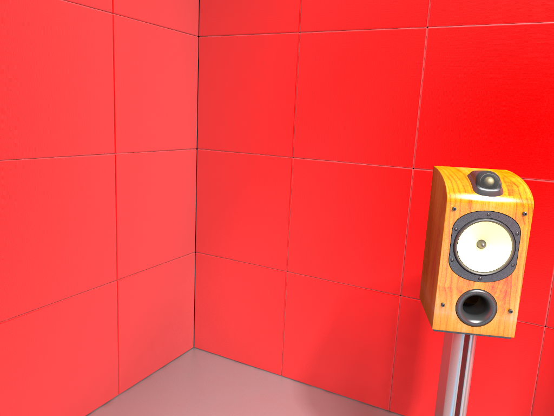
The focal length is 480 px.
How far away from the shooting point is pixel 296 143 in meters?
1.99

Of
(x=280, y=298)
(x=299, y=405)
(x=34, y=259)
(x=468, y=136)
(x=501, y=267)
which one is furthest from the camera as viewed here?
(x=280, y=298)

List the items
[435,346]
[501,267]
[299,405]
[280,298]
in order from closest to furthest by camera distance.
[501,267]
[435,346]
[299,405]
[280,298]

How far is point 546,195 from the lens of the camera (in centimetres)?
159

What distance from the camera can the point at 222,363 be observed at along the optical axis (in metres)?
2.28

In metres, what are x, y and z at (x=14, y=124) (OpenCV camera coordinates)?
(-0.79, -0.25, 1.45)

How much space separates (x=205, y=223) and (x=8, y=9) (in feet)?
3.89

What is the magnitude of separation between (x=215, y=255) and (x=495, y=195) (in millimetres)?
1404

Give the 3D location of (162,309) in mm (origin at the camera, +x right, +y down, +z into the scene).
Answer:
(-518, 459, 2171)

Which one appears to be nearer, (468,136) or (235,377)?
(468,136)

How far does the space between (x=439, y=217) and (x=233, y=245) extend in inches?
45.5

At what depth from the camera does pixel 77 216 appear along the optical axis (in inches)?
66.5

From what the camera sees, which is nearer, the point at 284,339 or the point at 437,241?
the point at 437,241

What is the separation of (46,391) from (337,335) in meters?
1.12

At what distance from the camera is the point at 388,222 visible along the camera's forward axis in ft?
6.09

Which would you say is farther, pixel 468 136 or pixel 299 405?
pixel 299 405

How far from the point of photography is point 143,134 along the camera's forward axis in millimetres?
1925

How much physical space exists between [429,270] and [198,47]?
145cm

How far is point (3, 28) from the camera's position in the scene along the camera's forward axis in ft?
4.52

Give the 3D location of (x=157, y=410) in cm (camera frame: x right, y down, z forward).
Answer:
(-47, 80, 191)

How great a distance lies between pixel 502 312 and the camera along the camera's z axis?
1212mm

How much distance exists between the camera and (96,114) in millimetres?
1707

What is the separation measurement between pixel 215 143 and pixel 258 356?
1.01 m
